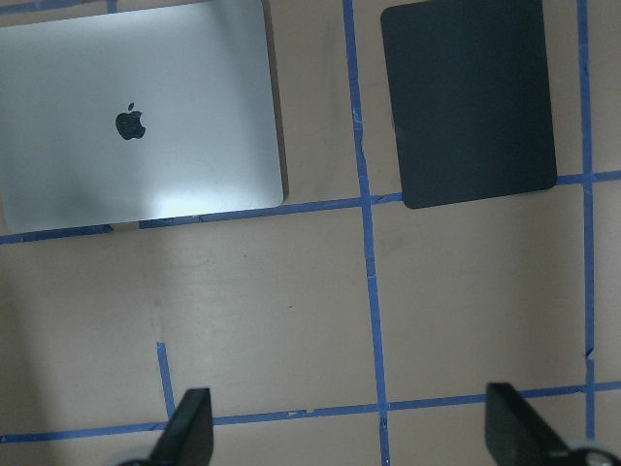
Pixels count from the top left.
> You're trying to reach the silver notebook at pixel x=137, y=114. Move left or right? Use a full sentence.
Measured against the claw, the silver notebook at pixel x=137, y=114 lies left.
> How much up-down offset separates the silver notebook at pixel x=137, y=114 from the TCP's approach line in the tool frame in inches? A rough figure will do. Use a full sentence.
To bring the jaws onto the silver notebook at pixel x=137, y=114 vertically in the wrist view, the gripper should travel 6 in up.
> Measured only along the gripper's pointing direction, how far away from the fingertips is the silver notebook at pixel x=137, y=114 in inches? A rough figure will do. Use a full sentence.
Ignoring sideways offset, the silver notebook at pixel x=137, y=114 is ahead of the fingertips along the gripper's pointing direction by 13 in.
